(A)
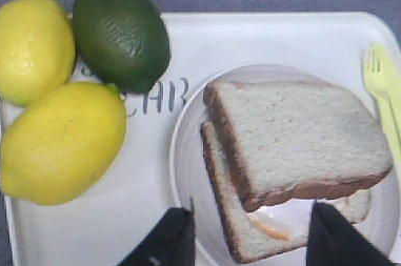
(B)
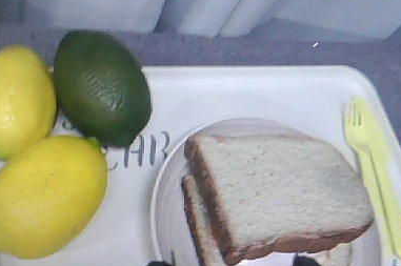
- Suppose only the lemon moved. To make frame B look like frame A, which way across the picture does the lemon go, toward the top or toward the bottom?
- Toward the top
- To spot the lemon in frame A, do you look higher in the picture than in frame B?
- Yes
